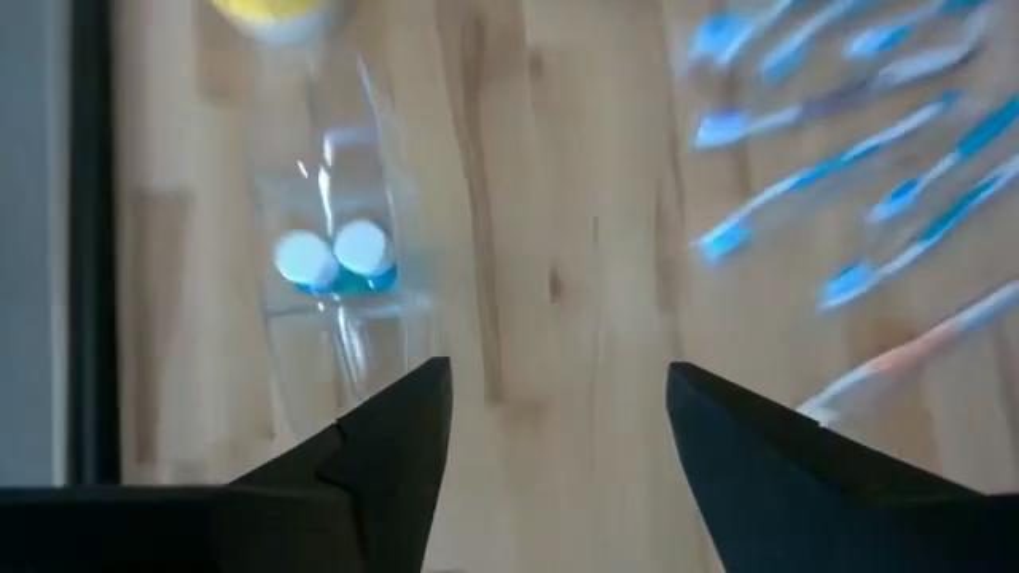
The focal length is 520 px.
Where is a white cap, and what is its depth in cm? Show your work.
Location: (362, 249)
Edges: (350, 224), (376, 275)
Size in pixels = sqrt((376 - 350)^2 + (275 - 224)^2) = 57 px
Physical size ≈ 3.0 cm
Distance = focal length * physical size / size in pixels = 520 * 3.0 / 57 = 27.4 cm
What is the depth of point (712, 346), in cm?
34.2
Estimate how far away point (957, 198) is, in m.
0.34
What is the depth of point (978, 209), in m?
0.34
